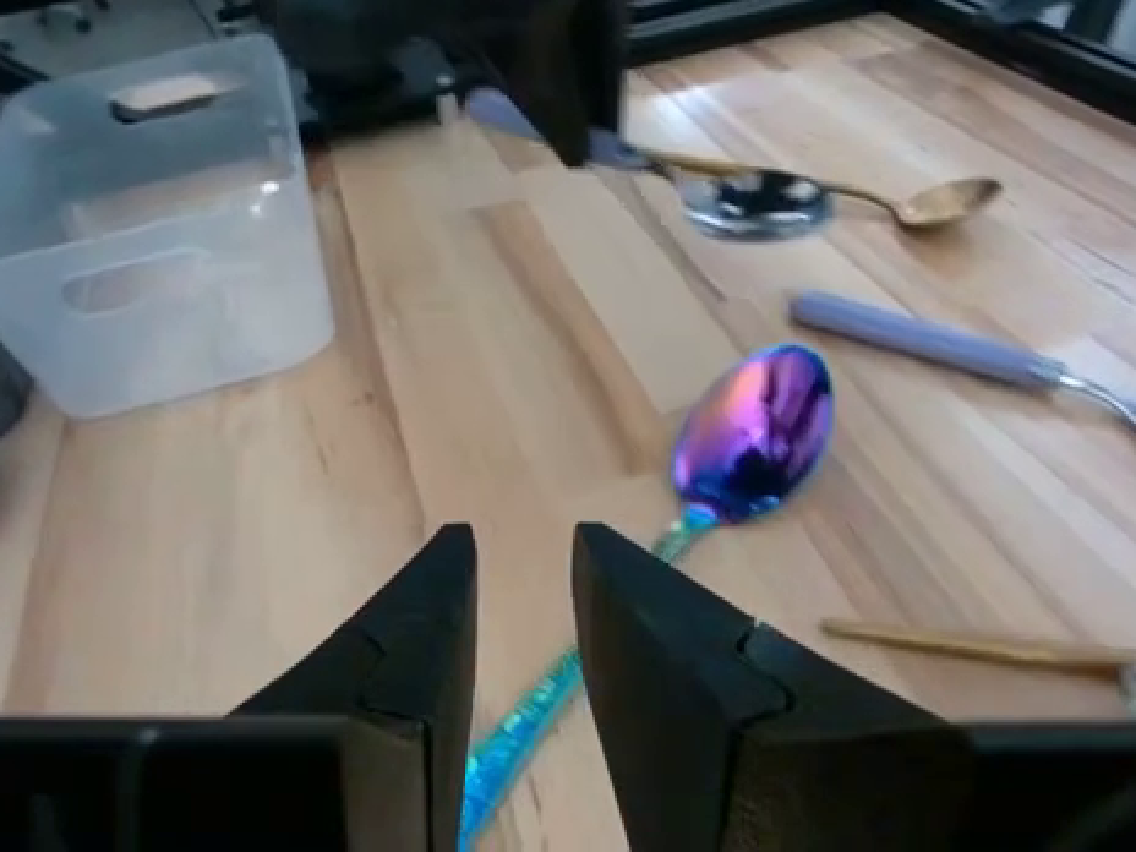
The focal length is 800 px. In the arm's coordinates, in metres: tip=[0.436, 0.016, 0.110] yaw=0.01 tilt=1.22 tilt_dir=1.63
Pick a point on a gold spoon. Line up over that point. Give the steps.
Gold spoon: pixel (951, 201)
Going straight down, the gripper lands: below the image
Gap right in the image ≈ 0.196 m
Gap up in the image ≈ 0.260 m
Image right, in the arm's axes = (cos(yaw), sin(yaw)) = (cos(0.01), sin(0.01)) = (1.000, 0.010)
Image up, in the arm's axes = (-sin(yaw), cos(yaw)) = (-0.010, 1.000)
Move = gap right × image right + gap up × image up = 0.196 × (1.000, 0.010) + 0.260 × (-0.010, 1.000) = (0.193, 0.262) m
New position = tip + move = (0.436, 0.016) + (0.193, 0.262) = (0.629, 0.278) m
Distance to move = √(0.193² + 0.262²) = 0.325 m
Lined up before moving (within 0.02 m)? 0.325 ≥ 0.02, so no
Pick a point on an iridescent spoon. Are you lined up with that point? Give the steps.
Iridescent spoon: pixel (755, 427)
Going straight down, the gripper lands: below the image
Gap right in the image ≈ 0.069 m
Gap up in the image ≈ 0.115 m
Image right, in the arm's axes = (cos(yaw), sin(yaw)) = (cos(0.01), sin(0.01)) = (1.000, 0.010)
Image up, in the arm's axes = (-sin(yaw), cos(yaw)) = (-0.010, 1.000)
Move = gap right × image right + gap up × image up = 0.069 × (1.000, 0.010) + 0.115 × (-0.010, 1.000) = (0.068, 0.116) m
New position = tip + move = (0.436, 0.016) + (0.068, 0.116) = (0.504, 0.132) m
Distance to move = √(0.068² + 0.116²) = 0.134 m
Lined up (within 0.02 m)? 0.134 ≥ 0.02, so no
